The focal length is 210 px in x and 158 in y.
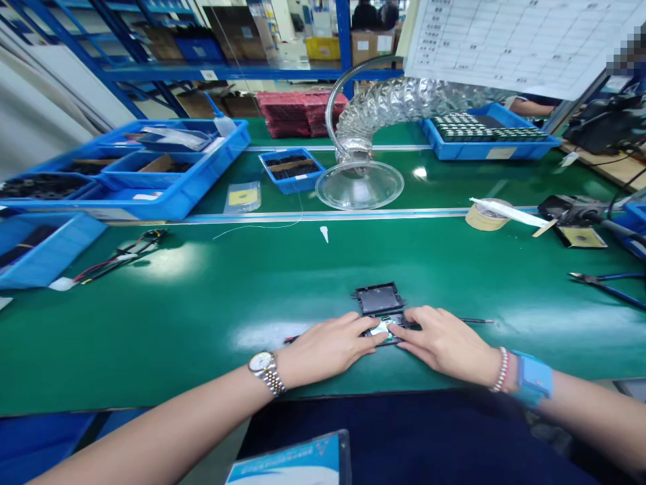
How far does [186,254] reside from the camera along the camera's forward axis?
19.48 inches

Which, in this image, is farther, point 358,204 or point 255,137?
point 255,137

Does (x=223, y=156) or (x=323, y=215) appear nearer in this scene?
(x=323, y=215)

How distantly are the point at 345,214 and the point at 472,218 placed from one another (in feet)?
0.93

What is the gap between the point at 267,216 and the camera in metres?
0.51

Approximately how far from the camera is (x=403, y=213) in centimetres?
46.7

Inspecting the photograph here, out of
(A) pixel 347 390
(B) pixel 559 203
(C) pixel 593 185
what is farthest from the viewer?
(C) pixel 593 185

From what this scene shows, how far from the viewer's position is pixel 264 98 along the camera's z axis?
77.9cm

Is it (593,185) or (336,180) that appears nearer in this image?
(336,180)

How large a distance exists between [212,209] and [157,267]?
201 millimetres

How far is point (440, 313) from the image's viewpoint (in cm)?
25.8

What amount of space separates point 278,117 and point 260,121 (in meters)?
0.22

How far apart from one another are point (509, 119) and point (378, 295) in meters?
1.03

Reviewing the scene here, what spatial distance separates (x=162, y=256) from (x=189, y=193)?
0.625ft

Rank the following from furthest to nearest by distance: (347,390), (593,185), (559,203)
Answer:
(593,185), (559,203), (347,390)

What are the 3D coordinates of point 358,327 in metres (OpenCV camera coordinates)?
(0.045, 0.141, 0.260)

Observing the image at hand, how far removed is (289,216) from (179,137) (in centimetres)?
46.9

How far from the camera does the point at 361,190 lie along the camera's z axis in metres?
0.47

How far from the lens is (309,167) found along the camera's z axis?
0.60 m

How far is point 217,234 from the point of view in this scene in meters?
0.50

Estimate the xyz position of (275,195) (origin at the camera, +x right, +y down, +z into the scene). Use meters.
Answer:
(-0.119, -0.165, 0.600)

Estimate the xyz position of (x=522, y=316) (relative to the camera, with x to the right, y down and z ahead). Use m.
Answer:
(0.316, 0.157, 0.274)

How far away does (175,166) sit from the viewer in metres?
0.66
